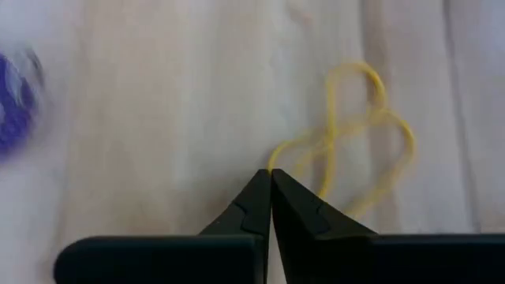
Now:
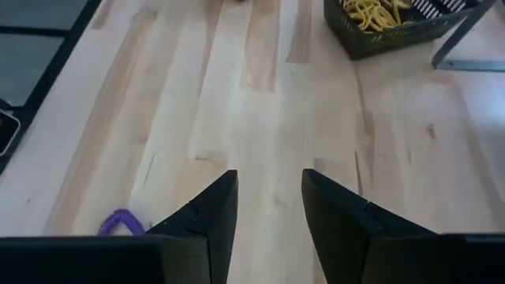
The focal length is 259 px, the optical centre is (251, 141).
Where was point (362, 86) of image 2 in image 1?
out of view
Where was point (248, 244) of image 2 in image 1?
[240, 85]
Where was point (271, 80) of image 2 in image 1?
out of view
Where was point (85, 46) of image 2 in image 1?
out of view
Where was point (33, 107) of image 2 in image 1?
out of view
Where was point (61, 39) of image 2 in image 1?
out of view
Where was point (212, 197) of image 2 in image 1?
on the gripper
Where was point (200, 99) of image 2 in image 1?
out of view
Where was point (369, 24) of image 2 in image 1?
out of view
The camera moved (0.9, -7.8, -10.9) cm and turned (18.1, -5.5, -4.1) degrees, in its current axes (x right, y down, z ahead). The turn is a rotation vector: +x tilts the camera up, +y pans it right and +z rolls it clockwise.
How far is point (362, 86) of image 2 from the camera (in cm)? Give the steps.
Same point in image 1: out of view, so can't triangulate
Depth ≈ 30.5 cm
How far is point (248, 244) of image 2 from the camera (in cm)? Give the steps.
Same point in image 1: (240, 85)
Lens distortion: small
With the camera's turn undone = (240, 85) rotated by (-18.1, 5.5, 4.1) degrees = (266, 168)
Shift in y = 168 - 244 = -76 px
Pixels from centre = 168 - 141 = 27 px
Depth = (focal length × move down - pixels from centre × move ahead) / shift = (259 × (-7.8) - 27 × (-10.9)) / (-76) = (-2020.2 - (-294.3)) / (-76) = -1725.9 / (-76) = 22.7 cm
